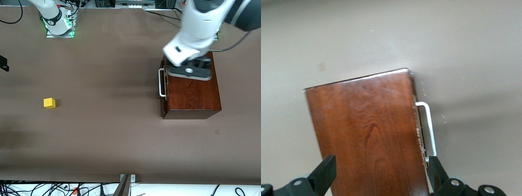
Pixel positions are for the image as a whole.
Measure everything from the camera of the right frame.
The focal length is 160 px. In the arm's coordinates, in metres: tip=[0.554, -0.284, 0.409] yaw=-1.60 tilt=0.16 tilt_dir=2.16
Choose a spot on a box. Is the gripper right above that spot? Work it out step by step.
Box: pixel (367, 135)
Where the gripper would land: (399, 111)
Offset right in the image: about -0.079 m
Offset up in the image: about -0.061 m
Image right, in the arm's axes = (cos(yaw), sin(yaw)) = (cos(-1.60), sin(-1.60)) = (-0.029, -1.000)
Image up, in the arm's axes = (-sin(yaw), cos(yaw)) = (1.000, -0.029)
Move = offset right * image right + offset up * image up = -0.079 * (-0.029, -1.000) + (-0.061) * (1.000, -0.029) = (-0.059, 0.081) m
New position = tip + move = (0.554, -0.284) + (-0.059, 0.081) = (0.495, -0.203) m
Length of the move = sqrt((-0.059)^2 + 0.081^2) = 0.100 m
Lined up (within 0.02 m)? 0.100 >= 0.02, so no
